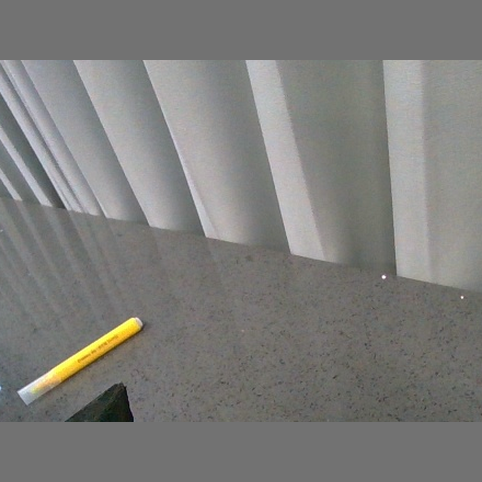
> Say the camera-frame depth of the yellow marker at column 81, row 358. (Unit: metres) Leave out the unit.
0.448
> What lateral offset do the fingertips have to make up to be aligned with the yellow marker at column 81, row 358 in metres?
left: 0.199
